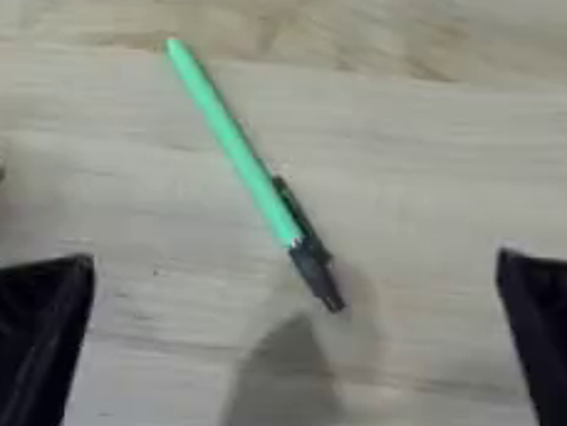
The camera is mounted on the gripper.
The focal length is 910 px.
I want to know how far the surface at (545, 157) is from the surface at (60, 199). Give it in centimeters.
21.6 cm
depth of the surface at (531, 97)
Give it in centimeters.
39.8 cm
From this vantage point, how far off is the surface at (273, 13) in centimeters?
42.0 cm
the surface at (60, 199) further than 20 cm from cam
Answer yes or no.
yes
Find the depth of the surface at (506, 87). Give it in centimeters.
40.0 cm
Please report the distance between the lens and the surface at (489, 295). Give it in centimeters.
38.2 cm
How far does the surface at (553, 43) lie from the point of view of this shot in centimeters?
40.2 cm
